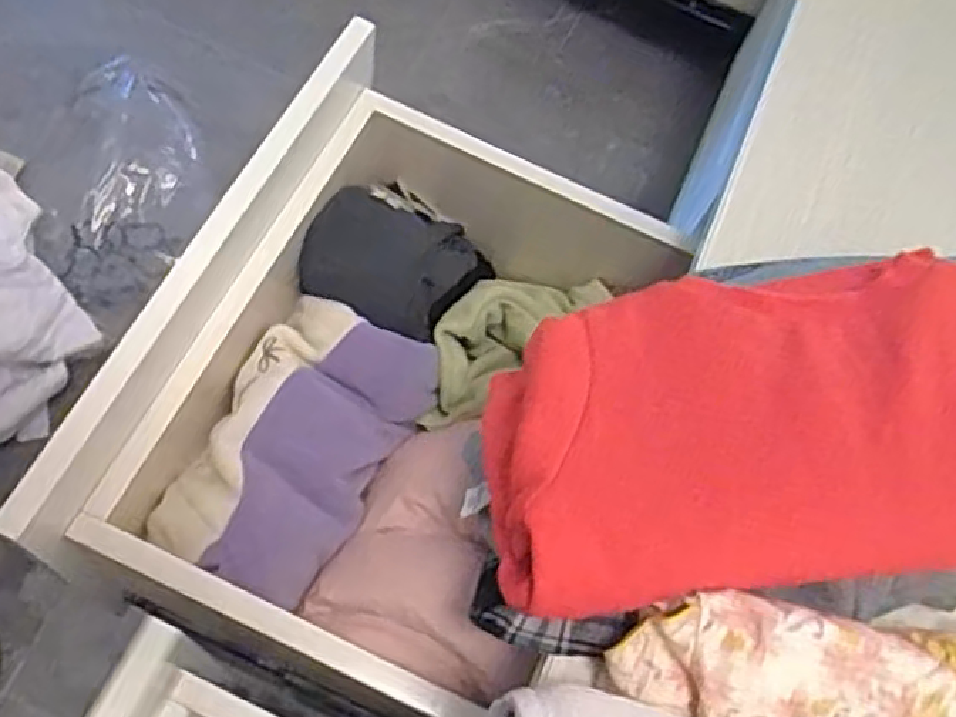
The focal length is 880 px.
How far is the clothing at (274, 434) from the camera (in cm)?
69.7
